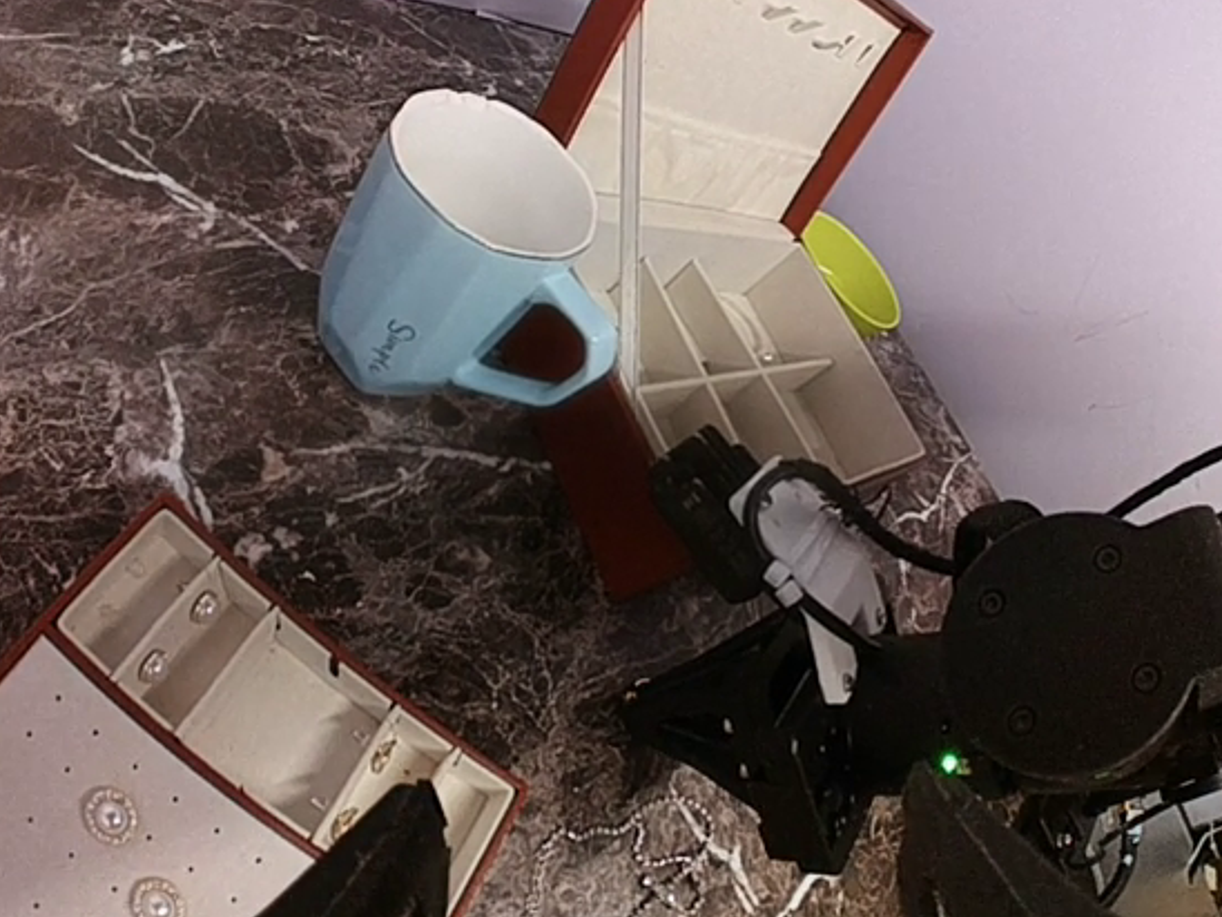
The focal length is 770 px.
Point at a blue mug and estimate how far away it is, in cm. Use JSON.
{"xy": [449, 257], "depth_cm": 23.2}
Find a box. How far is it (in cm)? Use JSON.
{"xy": [732, 65], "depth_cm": 36.8}
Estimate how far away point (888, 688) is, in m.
0.221
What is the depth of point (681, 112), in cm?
37.2
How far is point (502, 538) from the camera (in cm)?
31.2
